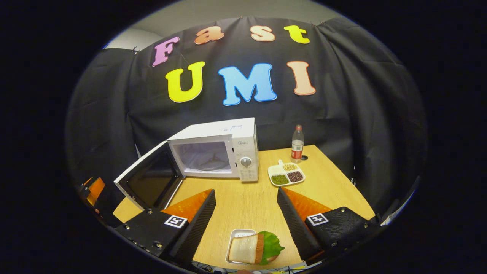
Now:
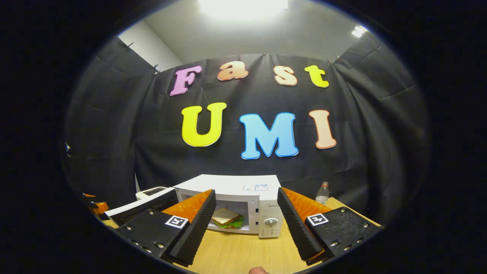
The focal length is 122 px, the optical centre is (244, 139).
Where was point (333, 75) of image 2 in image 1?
[316, 34]
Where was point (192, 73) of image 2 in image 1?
[171, 44]
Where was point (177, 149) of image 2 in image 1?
[166, 109]
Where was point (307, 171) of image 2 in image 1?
[286, 117]
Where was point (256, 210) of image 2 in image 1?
[232, 149]
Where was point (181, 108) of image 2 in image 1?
[164, 74]
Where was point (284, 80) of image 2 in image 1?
[261, 37]
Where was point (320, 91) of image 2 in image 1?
[299, 46]
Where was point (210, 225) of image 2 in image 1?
[202, 168]
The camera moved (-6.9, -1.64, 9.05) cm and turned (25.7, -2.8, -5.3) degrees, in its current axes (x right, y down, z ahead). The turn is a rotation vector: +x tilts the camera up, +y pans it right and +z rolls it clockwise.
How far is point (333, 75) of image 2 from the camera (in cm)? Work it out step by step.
In image 1: (316, 34)
Lens distortion: too large to triangulate
Depth ≈ 70.3 cm
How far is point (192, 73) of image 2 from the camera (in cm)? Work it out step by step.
In image 1: (171, 44)
Lens distortion: too large to triangulate
Depth ≈ 78.9 cm
